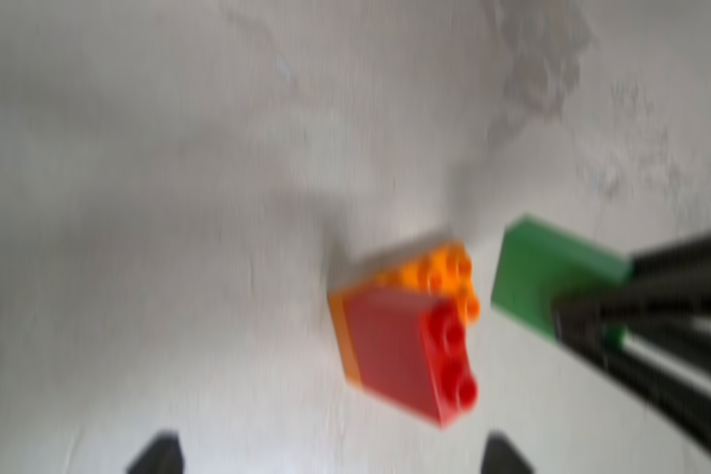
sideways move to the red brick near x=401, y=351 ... right by 20 mm
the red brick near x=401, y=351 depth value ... 142 mm
